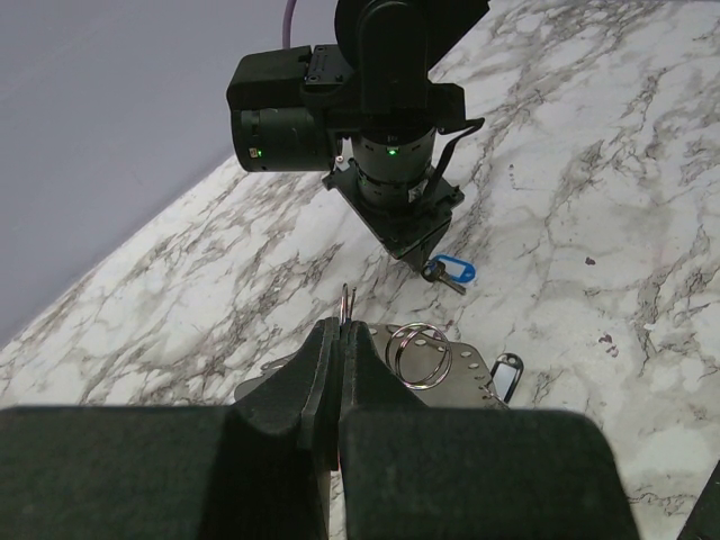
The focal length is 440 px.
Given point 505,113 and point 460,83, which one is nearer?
point 505,113

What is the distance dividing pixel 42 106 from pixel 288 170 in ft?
1.493

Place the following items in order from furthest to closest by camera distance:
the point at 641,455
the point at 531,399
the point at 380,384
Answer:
1. the point at 531,399
2. the point at 641,455
3. the point at 380,384

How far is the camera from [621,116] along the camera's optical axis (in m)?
0.494

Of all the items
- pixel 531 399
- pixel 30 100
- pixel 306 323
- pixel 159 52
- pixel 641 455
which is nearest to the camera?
pixel 641 455

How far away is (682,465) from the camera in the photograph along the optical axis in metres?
0.283

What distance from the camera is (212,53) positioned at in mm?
656

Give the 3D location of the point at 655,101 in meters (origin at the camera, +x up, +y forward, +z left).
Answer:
(0.195, 0.491, -0.328)

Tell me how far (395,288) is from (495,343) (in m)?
0.116

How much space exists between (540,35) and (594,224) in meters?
0.389

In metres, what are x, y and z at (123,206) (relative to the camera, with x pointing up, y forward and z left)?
(0.104, 0.660, 0.363)

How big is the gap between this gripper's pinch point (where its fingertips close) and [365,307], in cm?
29.6

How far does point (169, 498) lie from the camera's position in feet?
0.100

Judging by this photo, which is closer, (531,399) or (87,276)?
(531,399)

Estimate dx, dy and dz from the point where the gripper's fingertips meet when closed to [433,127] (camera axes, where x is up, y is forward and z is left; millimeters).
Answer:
(111, 125, -50)

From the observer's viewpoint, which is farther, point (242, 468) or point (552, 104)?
point (552, 104)

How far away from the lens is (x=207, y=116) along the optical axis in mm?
691

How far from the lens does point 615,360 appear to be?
1.103 ft

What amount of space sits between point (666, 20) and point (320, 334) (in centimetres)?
70.1

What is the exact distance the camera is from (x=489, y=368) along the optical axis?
0.365 metres

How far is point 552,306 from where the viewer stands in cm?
38.0

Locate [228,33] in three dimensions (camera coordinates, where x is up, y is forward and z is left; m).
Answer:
(0.366, 0.660, 0.204)

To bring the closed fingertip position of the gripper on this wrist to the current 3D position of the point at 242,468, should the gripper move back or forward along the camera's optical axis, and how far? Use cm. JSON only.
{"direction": "back", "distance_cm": 10.4}

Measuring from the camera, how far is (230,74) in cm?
68.8

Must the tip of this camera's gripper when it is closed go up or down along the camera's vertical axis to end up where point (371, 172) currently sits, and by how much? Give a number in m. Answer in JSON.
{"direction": "up", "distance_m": 0.089}

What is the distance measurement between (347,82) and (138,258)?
19.93 inches

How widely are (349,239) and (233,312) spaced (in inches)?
6.16
